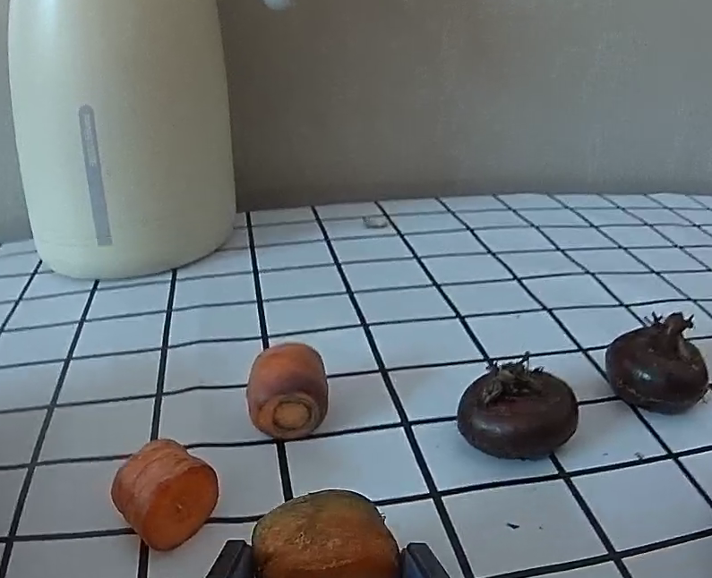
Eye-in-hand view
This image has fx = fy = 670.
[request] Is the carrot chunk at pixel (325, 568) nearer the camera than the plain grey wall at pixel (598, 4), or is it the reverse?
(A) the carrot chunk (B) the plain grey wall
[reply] A
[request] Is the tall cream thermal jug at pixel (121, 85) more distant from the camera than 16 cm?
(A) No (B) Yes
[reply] B
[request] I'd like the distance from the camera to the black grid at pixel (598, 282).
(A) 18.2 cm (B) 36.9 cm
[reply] B
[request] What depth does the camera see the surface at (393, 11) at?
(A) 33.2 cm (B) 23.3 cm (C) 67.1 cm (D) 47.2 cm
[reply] D
